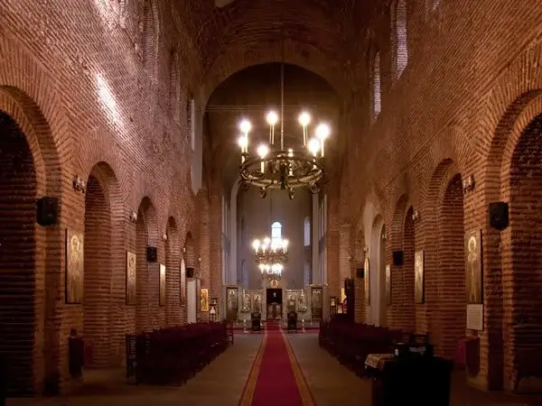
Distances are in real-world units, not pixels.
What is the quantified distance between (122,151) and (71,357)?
4897mm

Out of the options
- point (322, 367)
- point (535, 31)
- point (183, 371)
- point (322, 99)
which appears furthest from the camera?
point (322, 99)

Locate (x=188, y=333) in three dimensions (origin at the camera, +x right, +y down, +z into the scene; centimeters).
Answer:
(-152, 240, 1402)

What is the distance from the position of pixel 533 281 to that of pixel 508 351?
102 cm

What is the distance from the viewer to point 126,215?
574 inches

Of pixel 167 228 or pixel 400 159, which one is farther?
pixel 167 228

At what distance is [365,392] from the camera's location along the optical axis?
10836 mm

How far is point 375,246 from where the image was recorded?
72.4 ft

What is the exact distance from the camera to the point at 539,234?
393 inches

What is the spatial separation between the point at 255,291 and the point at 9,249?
32060 mm

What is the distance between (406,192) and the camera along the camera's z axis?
1656cm

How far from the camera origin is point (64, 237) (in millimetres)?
10438

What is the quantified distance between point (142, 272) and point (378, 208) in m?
6.87

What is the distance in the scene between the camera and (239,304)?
40.3 metres

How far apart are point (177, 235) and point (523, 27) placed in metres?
14.2

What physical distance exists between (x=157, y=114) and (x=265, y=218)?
35893 millimetres

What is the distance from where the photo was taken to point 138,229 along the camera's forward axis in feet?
58.5

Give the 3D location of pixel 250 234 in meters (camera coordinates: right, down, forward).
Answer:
(-1.43, 2.20, 53.75)

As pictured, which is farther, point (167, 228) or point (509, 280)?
point (167, 228)

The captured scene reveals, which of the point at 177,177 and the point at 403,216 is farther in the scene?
the point at 177,177

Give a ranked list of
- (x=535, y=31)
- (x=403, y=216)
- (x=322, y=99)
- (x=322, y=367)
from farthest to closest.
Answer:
(x=322, y=99)
(x=403, y=216)
(x=322, y=367)
(x=535, y=31)

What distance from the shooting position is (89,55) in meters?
11.9

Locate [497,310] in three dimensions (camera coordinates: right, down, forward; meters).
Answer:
(3.11, 1.48, 10.48)
